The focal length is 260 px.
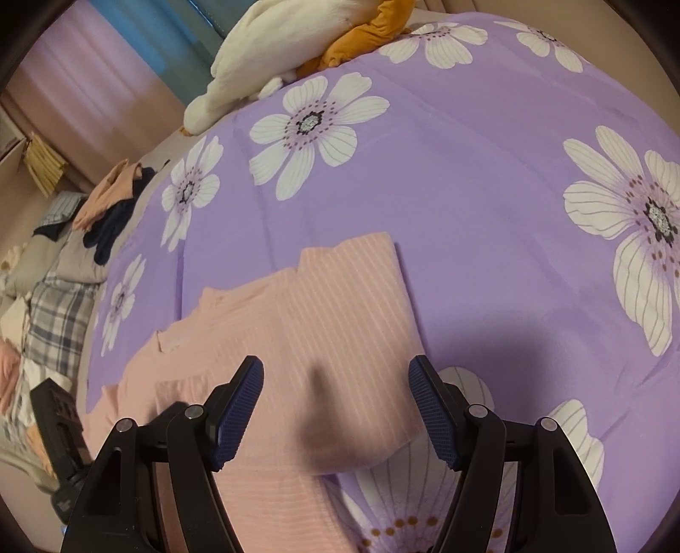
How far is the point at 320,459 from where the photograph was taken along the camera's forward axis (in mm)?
135

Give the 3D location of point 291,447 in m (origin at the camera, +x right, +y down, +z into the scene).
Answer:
(-0.032, 0.102, 0.150)

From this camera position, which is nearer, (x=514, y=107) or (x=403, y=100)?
(x=514, y=107)

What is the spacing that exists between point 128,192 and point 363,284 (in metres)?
0.764

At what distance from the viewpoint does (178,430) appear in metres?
0.062

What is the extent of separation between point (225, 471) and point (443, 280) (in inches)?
8.88

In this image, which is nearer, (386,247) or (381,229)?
(386,247)

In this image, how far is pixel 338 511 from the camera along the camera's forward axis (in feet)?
0.393

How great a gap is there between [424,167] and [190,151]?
515 mm

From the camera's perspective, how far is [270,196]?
31.5 cm

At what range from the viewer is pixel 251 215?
1.034 ft

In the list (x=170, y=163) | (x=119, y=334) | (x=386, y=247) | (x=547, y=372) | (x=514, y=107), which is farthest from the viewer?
(x=170, y=163)

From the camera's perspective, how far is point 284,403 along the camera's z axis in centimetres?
17.0

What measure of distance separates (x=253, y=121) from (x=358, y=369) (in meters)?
0.452

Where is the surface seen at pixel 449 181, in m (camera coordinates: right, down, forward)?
(0.096, -0.097, 0.200)

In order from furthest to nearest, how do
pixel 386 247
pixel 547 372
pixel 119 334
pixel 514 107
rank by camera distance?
pixel 119 334, pixel 514 107, pixel 386 247, pixel 547 372

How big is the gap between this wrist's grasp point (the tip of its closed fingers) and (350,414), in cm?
3.7

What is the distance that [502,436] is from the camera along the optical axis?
6.5 centimetres

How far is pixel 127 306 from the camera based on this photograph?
1.426 feet

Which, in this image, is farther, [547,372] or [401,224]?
[401,224]

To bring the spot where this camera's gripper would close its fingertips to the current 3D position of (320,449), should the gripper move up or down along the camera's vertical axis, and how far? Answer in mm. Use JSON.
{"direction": "down", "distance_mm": 59}

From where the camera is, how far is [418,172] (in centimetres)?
21.9

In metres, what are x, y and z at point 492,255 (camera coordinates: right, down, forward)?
(0.106, -0.026, 0.158)

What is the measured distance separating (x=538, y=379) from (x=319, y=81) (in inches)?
19.74

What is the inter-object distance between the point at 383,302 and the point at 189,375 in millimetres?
213

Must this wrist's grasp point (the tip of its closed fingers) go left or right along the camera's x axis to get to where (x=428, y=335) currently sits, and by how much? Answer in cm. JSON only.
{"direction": "right", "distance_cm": 5.5}

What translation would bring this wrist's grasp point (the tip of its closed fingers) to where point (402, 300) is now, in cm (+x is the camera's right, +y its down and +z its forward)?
(3.7, -3.2, 2.8)
